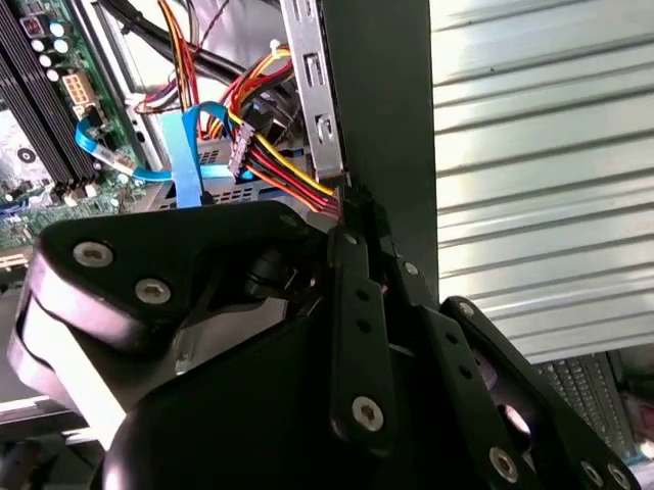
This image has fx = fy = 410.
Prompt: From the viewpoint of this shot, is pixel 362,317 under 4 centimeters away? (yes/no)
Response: No

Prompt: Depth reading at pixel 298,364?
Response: ~7.7 centimeters

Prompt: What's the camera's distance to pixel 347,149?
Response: ~15.6 centimeters

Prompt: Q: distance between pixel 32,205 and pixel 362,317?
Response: ~34.9 centimeters

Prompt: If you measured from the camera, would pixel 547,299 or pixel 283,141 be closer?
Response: Pixel 283,141

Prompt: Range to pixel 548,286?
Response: ~44.3 centimeters

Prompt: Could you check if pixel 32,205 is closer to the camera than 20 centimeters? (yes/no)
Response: No

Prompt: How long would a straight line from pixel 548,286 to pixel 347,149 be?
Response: ~38.1 centimeters

